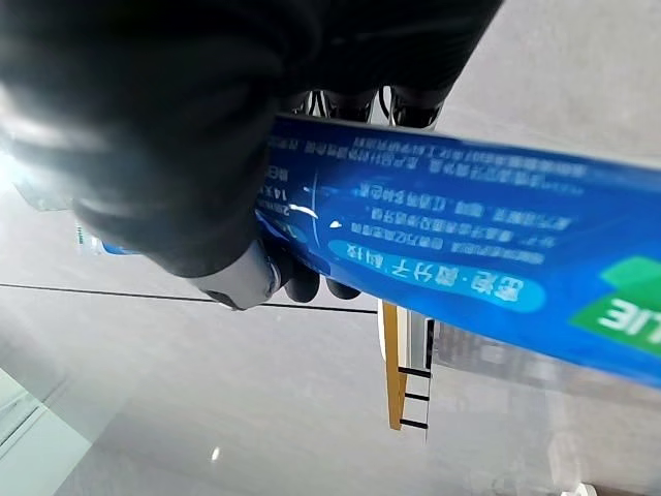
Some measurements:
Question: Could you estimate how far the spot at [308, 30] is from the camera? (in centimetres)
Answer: 6.2 cm

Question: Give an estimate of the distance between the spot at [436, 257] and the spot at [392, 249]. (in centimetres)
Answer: 1.0 cm

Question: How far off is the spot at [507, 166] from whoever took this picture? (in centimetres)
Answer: 6.9 cm

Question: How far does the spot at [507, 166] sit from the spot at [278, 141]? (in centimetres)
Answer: 5.6 cm

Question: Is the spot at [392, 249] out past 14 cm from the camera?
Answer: No

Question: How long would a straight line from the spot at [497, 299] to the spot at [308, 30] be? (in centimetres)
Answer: 7.0 cm

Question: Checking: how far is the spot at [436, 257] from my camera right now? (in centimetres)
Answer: 7.9 cm

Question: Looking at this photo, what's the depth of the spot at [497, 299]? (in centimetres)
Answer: 7.7 cm

